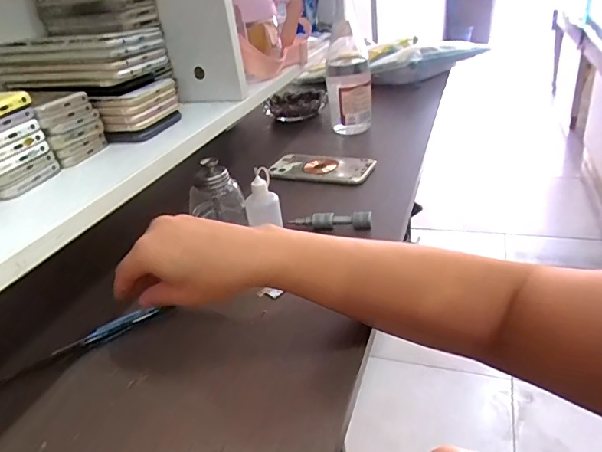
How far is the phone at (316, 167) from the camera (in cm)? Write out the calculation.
Opposite edges: (270, 166), (371, 172)
True span across the view: about 14.6 cm
Apparent span = sqrt((371 - 270)^2 + (172 - 166)^2) = 101 px
Focal length: about 460 px
Distance from the camera = focal length * true span / apparent span = 460 * 14.6 / 101 = 66.5 cm
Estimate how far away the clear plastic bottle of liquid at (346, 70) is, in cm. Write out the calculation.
Opposite edges: (347, 19), (346, 135)
True span across the view: about 19.5 cm
Apparent span = sqrt((347 - 346)^2 + (135 - 19)^2) = 116 px
Distance from the camera = focal length * true span / apparent span = 460 * 19.5 / 116 = 77.3 cm
